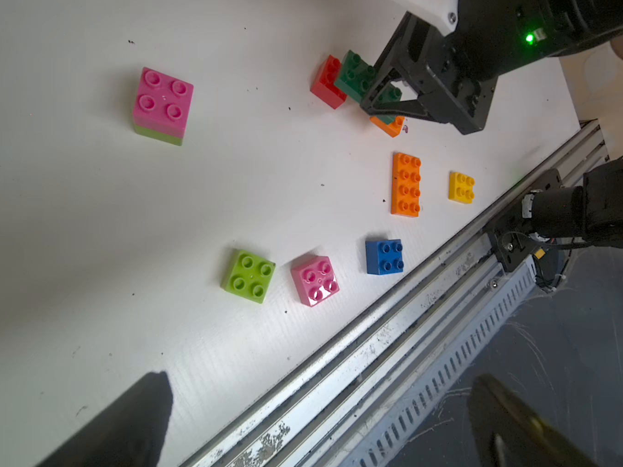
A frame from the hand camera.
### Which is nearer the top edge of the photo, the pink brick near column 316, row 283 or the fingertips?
the pink brick near column 316, row 283

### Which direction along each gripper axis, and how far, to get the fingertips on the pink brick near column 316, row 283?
left 0.1 centimeters; down 8.3 centimeters; forward 15.1 centimeters

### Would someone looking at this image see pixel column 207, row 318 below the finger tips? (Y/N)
N

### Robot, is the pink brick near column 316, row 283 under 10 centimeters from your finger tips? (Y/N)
N

